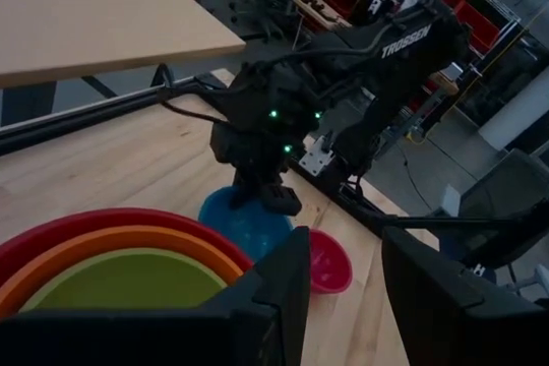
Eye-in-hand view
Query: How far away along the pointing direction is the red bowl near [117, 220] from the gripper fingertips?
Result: 18.9 cm
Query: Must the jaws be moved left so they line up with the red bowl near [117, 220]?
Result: yes
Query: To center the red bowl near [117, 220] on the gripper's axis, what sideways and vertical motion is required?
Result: left 20.8 cm, then down 8.3 cm
